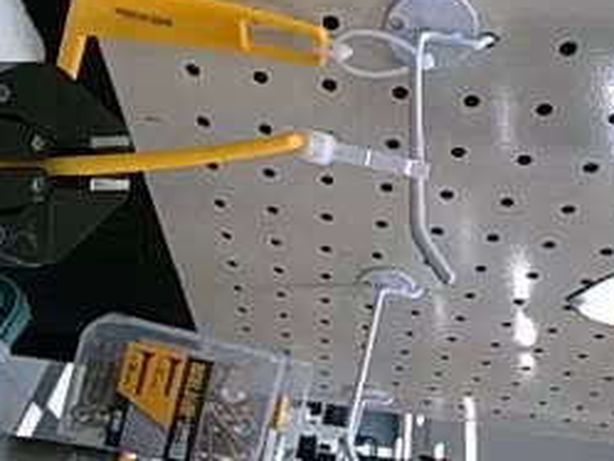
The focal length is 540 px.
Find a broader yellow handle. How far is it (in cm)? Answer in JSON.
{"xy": [119, 11], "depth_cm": 19.1}
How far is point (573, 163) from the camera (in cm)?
23.5
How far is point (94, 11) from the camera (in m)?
0.190
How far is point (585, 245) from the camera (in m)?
0.274
